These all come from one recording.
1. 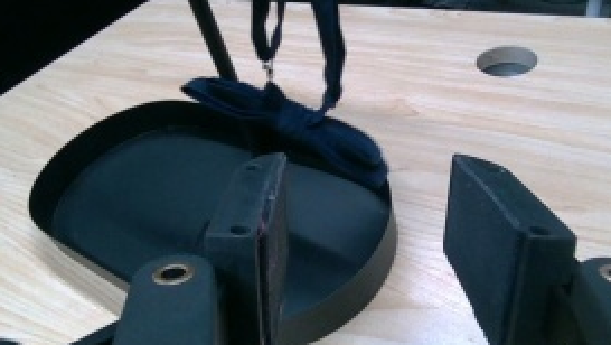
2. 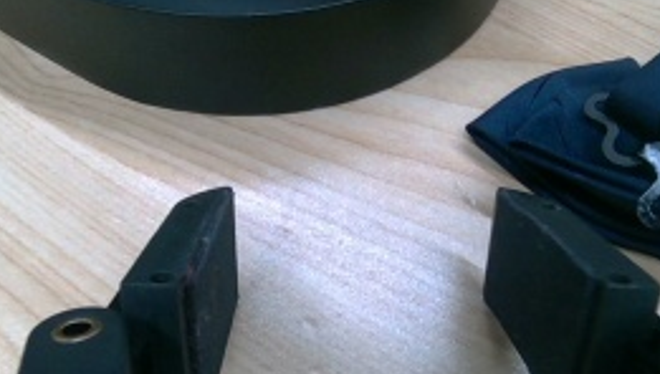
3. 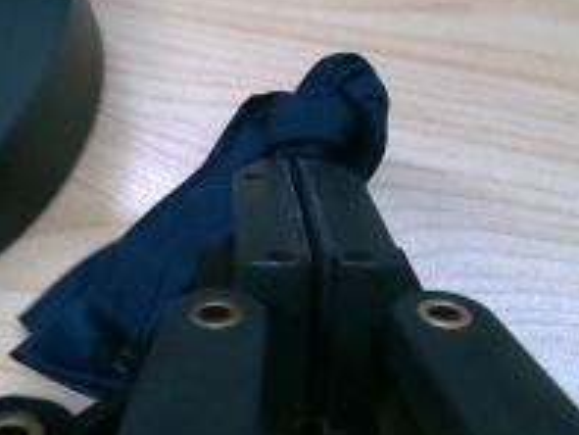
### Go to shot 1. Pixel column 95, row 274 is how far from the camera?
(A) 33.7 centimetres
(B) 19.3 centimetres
A

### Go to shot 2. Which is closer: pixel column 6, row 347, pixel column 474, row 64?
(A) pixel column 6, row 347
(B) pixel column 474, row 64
A

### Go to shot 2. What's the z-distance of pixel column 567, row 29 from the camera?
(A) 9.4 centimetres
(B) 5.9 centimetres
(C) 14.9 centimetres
C

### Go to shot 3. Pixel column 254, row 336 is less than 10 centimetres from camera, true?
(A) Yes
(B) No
A

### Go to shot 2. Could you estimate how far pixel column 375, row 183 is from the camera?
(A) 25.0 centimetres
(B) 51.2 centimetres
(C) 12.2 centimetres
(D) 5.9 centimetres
C

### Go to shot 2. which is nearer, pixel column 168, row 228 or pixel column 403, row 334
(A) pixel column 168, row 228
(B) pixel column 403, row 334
A

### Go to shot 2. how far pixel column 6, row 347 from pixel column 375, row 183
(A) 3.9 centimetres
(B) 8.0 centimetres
B

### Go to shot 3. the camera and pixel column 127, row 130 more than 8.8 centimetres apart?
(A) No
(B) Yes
B

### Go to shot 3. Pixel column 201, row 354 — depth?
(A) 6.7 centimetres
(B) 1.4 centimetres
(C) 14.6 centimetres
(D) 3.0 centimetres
A

